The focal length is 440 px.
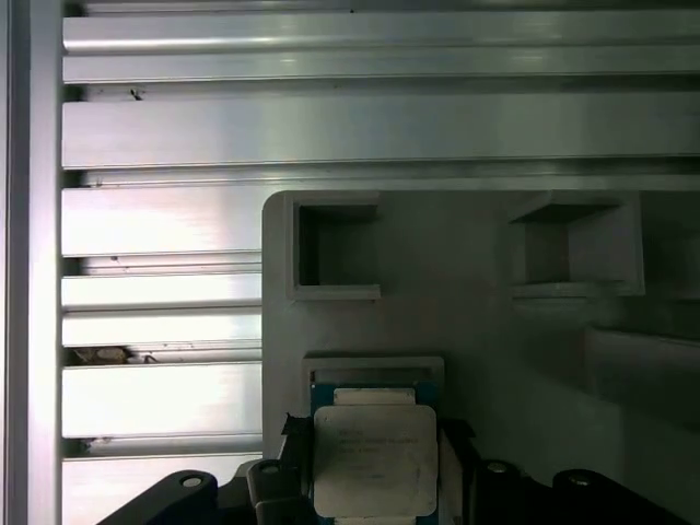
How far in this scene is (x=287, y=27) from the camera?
0.199m

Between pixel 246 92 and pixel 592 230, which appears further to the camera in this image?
pixel 246 92

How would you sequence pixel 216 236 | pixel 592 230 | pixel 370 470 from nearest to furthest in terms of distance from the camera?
pixel 370 470 < pixel 592 230 < pixel 216 236

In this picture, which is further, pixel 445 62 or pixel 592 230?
pixel 445 62

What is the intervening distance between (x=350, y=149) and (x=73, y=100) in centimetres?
13.1

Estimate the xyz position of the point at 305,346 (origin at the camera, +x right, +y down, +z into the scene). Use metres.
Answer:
(-0.018, 0.033, 0.186)

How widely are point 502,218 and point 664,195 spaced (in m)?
0.075

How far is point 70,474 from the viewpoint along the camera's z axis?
18.7 centimetres

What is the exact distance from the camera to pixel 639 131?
0.200 m

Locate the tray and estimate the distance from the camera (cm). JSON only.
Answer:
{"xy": [459, 307], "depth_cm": 18.8}

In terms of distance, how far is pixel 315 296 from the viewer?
151 mm

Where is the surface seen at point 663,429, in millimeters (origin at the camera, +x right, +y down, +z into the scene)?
(138, 70, 187)

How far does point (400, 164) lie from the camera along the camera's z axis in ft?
0.650

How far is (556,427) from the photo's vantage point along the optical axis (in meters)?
0.186

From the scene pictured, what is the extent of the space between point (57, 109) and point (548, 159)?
22.6 centimetres

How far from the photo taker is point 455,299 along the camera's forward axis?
0.616ft

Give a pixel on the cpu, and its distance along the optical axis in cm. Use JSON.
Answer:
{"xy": [374, 465], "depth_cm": 14.9}

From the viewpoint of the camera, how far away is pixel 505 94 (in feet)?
0.655

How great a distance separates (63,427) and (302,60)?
19.6cm
